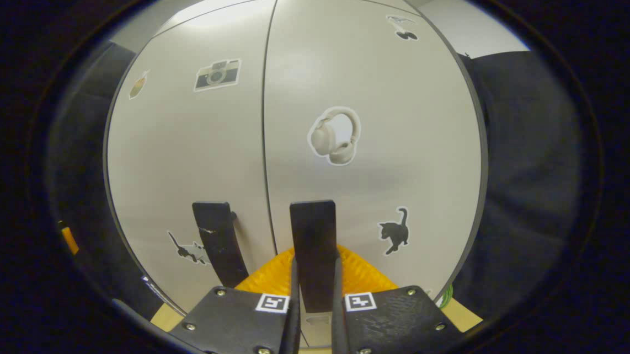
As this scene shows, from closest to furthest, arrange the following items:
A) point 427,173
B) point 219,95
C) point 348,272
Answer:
point 348,272
point 219,95
point 427,173

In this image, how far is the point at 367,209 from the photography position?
139 mm

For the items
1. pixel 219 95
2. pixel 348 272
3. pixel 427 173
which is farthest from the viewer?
pixel 427 173

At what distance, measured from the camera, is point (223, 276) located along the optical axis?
0.104 meters

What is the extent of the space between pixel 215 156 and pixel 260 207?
0.058 metres

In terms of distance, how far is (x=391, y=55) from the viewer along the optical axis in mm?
129

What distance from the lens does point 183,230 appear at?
12.6 centimetres

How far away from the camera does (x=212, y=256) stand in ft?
0.330

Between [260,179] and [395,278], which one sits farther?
[395,278]

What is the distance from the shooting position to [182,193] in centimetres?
12.3

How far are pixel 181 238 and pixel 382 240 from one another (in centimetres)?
19.3

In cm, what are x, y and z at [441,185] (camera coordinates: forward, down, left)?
(14.5, 1.0, -12.6)

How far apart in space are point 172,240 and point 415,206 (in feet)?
0.803

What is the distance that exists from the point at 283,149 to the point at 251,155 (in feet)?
0.083

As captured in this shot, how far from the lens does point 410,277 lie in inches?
6.06

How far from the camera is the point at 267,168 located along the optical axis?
0.421ft

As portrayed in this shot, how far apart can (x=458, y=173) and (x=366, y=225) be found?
12.4 centimetres

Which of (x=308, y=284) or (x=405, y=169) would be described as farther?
(x=405, y=169)

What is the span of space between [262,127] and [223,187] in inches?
2.40

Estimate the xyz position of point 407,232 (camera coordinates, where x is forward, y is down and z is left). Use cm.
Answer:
(14.5, 6.1, -8.9)

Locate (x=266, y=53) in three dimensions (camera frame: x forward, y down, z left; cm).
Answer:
(11.9, -12.6, 4.4)

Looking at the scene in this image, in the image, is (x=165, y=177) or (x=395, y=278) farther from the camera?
(x=395, y=278)

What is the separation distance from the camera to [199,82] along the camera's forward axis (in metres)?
0.114
